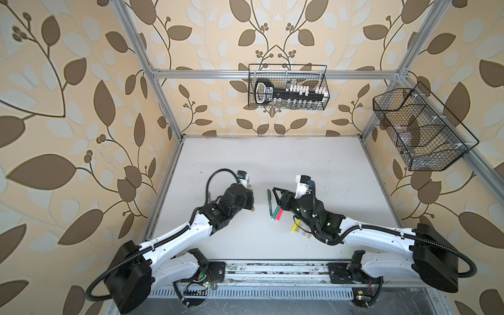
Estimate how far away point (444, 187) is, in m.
0.730
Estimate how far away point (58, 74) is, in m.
0.530
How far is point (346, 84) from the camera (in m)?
0.983
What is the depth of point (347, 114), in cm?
112.9
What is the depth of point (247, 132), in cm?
124.5
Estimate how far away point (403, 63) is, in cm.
88.6
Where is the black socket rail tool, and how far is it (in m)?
(294, 96), 0.844 m
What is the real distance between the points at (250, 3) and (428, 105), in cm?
79.0
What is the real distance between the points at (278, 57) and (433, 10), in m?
0.600
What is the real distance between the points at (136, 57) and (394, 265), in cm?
122.5
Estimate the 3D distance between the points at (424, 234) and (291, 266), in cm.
49.3
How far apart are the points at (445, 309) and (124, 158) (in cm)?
133.0
